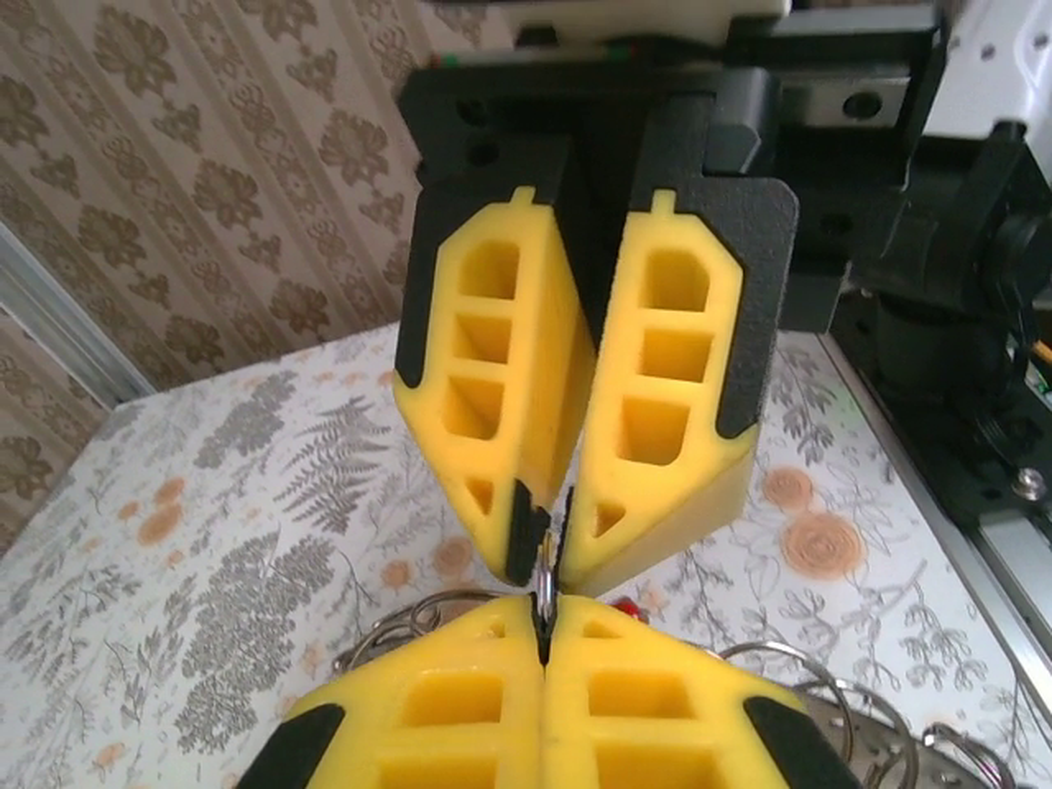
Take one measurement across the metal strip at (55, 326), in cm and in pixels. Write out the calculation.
Real size ≈ 5.7 cm
Endpoints: (39, 342), (79, 305)
Apparent size = √((79 − 39)² + (342 − 305)²) = 54 px
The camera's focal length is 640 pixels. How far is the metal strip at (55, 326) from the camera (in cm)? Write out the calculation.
Distance from the camera = focal length × real size ÷ apparent size = 640 × 5.7 ÷ 54 = 67.6 cm
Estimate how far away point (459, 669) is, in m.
0.070
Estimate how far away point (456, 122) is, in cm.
12.2
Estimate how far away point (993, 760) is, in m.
0.236
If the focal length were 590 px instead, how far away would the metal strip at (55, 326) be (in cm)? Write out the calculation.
Distance from the camera = focal length × real size ÷ apparent size = 590 × 5.7 ÷ 54 = 62.3 cm
